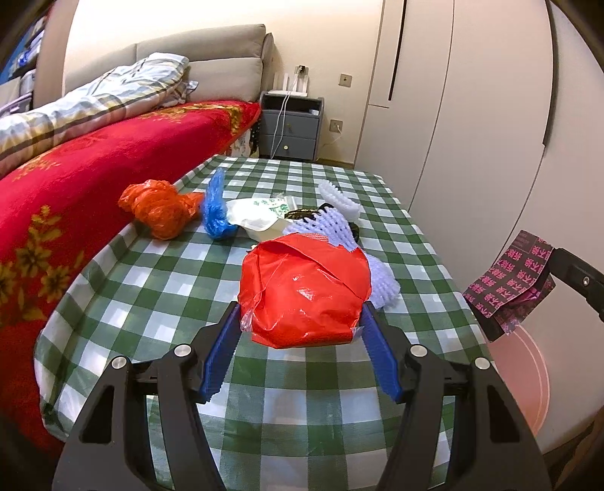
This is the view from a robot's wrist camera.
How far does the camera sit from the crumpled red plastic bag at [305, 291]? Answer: 0.111 metres or so.
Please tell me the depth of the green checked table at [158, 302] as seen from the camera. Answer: 0.201 metres, roughly.
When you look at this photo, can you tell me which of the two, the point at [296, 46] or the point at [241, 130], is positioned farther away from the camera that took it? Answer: The point at [296, 46], by depth.
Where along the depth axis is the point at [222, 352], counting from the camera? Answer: About 0.082 metres.
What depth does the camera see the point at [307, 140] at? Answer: Roughly 1.175 metres.
